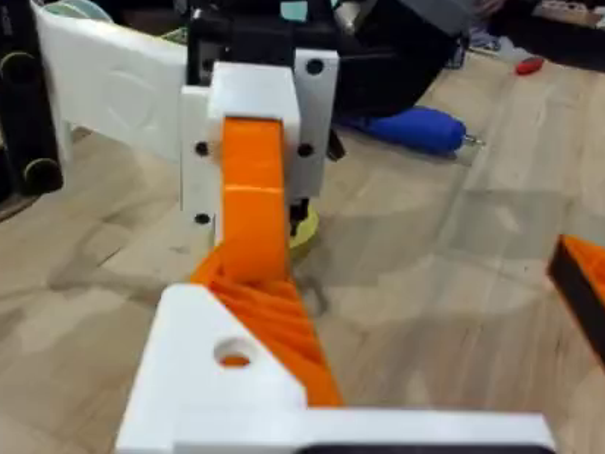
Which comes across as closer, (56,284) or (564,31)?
(56,284)

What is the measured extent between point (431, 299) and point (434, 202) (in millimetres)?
138

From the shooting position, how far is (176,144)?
0.273 metres

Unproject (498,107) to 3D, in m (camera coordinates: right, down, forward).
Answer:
(0.264, -0.160, 0.714)

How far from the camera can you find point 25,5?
25.6 cm

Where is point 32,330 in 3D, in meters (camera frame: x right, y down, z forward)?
(-0.185, 0.071, 0.367)

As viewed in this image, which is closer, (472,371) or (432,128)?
(472,371)

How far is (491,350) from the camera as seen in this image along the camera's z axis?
374mm

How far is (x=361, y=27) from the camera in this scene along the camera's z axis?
0.977 ft

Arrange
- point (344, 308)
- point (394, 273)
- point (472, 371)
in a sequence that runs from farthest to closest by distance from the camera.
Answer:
point (394, 273), point (344, 308), point (472, 371)

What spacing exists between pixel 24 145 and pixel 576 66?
87.7 centimetres

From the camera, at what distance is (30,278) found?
16.06 inches

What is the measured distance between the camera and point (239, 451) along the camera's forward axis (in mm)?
97

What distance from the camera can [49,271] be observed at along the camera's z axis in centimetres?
41.5

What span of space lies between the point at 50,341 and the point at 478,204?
0.391 meters

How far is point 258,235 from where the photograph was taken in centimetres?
15.8

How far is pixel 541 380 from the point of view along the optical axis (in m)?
0.356

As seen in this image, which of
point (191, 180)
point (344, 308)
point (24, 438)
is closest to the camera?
point (191, 180)

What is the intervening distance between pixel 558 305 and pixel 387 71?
241 millimetres

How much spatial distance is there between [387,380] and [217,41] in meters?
0.234

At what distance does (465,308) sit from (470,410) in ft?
0.294

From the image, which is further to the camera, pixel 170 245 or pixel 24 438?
pixel 170 245

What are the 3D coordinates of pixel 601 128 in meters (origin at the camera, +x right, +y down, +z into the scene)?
(0.383, -0.127, 0.681)
